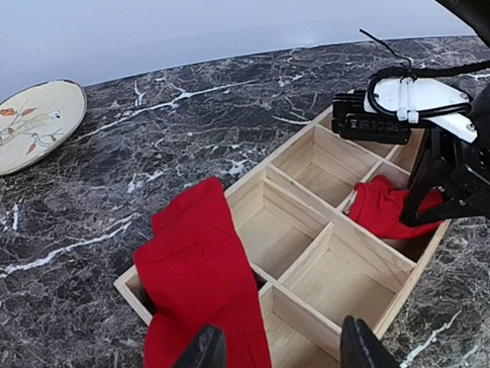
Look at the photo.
**Lateral offset, tool tip to the wooden divided tray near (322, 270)?**
Right 37 millimeters.

**Question for the scene: gripper goes 200 millimeters ahead in its facing direction — is the wooden divided tray still beyond it?**
No.

